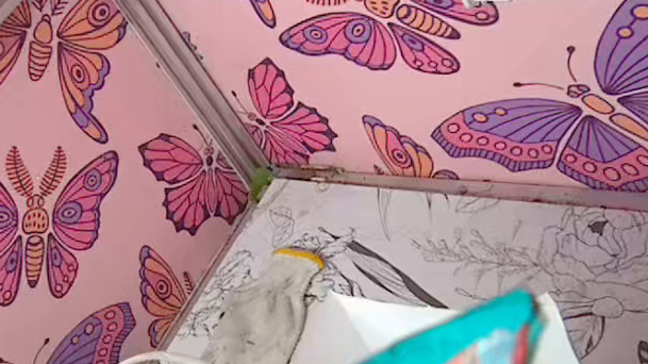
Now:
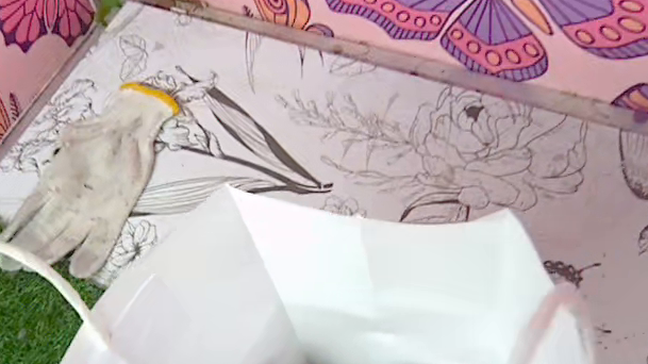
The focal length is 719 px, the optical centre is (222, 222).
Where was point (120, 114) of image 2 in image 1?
[274, 276]
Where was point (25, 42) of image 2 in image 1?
[192, 226]
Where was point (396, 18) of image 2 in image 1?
[510, 154]
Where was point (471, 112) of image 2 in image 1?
[596, 227]
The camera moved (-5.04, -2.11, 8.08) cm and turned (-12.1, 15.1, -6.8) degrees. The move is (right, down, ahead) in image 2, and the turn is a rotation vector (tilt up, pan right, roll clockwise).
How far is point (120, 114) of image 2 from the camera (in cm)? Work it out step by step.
Same point in image 1: (274, 276)
Lens distortion: small, but non-square pixels can throw off triangulation
Depth ≈ 71.5 cm
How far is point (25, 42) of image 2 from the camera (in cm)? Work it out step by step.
Same point in image 1: (192, 226)
Lens distortion: small, but non-square pixels can throw off triangulation
Depth ≈ 80.7 cm
